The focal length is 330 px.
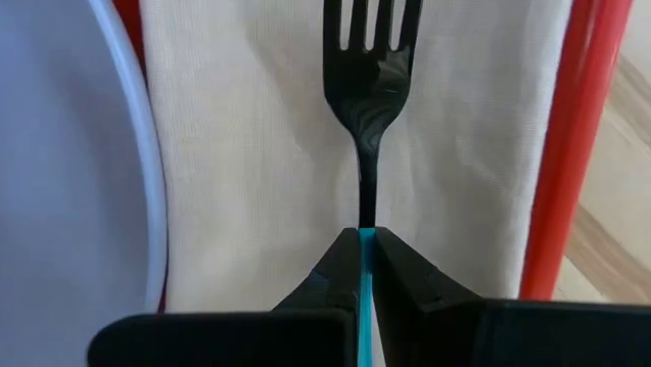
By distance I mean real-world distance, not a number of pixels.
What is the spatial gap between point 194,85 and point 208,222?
0.142 feet

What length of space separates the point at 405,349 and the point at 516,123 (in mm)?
71

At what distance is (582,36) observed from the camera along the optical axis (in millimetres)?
87

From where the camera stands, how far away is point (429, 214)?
4.35 inches

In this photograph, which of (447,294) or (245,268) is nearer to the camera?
(447,294)

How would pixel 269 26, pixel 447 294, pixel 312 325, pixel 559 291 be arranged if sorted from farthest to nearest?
pixel 559 291 > pixel 269 26 > pixel 447 294 > pixel 312 325

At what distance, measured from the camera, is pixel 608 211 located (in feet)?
0.38

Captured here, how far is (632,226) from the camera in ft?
0.38

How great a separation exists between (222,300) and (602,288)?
0.467ft

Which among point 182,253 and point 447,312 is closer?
point 447,312

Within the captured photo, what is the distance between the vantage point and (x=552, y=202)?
98 millimetres

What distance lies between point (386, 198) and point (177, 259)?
7.1 centimetres

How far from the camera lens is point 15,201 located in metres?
0.12

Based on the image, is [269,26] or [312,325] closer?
[312,325]

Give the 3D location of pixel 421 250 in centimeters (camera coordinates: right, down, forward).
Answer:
(3.3, 2.3, 11.4)

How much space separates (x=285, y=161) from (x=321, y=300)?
2.36 inches

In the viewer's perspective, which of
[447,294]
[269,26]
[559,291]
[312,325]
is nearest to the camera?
[312,325]

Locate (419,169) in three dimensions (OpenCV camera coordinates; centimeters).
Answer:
(3.1, -0.5, 10.9)

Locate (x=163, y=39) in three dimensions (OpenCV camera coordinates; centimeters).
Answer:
(-4.4, -3.9, 9.0)

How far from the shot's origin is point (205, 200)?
107 millimetres

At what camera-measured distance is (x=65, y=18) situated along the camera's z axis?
9.9 centimetres

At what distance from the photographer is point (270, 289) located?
0.403ft

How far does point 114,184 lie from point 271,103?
61 mm
